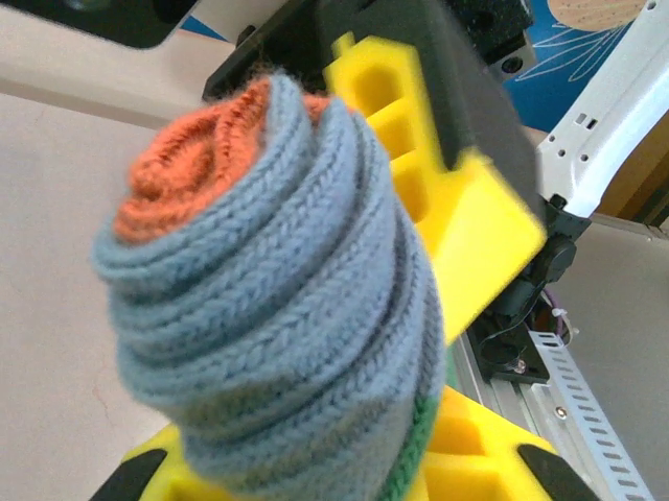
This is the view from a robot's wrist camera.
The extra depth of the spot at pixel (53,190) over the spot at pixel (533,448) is 35.8 centimetres.
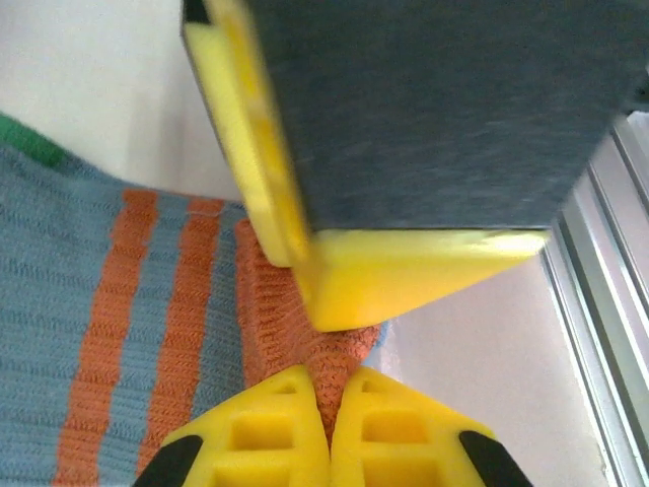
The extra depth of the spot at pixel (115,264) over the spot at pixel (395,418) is 4.8 centimetres.
